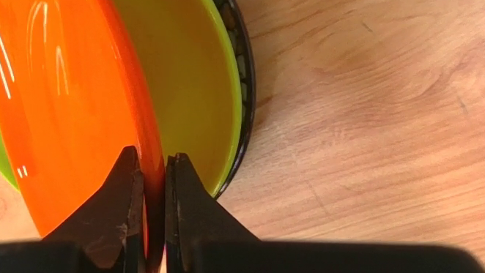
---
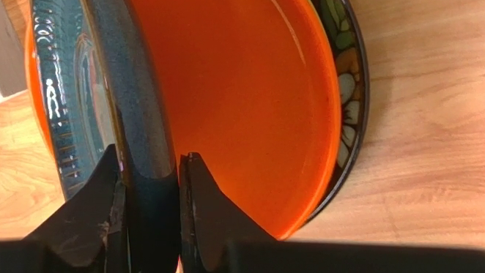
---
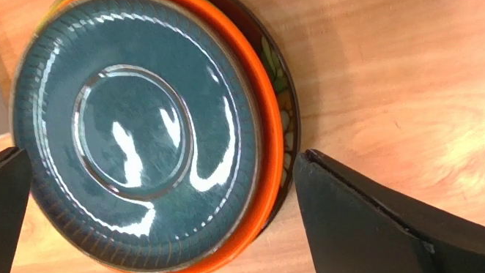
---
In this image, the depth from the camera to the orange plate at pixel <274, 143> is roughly 21 cm.
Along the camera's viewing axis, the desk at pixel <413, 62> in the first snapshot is 17 cm out.
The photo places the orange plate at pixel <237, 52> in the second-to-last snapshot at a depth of 17 cm.
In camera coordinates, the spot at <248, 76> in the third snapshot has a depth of 20 cm.
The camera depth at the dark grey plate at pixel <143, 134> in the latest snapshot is 21 cm.
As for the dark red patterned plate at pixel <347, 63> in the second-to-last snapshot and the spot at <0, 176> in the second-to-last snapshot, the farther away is the spot at <0, 176> in the second-to-last snapshot.
